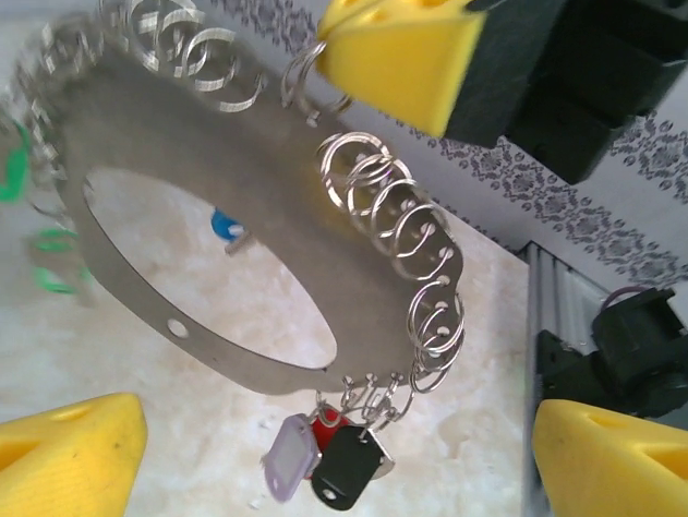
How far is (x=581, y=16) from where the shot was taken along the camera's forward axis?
13.2 centimetres

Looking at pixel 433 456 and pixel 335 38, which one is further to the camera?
pixel 433 456

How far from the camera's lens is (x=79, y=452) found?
0.071 m

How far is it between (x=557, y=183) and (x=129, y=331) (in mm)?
602

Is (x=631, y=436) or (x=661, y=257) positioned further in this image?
(x=661, y=257)

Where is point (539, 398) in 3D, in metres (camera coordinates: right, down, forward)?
(0.202, 0.145, 0.445)

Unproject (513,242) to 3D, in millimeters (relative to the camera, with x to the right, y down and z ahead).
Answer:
(279, -26, 713)

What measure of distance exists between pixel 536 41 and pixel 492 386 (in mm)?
373

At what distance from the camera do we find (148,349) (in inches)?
11.66

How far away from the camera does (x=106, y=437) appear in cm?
8.0

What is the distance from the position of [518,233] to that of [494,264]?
138mm

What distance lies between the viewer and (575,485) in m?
0.080

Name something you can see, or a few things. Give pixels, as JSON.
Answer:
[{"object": "blue tag", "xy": [224, 226]}, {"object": "keyring", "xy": [248, 365]}]

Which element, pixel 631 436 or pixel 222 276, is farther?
pixel 222 276

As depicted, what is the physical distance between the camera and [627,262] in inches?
26.10

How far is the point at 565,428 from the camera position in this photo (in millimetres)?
83

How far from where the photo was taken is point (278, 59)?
2.284 feet

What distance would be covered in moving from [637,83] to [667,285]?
0.678 m
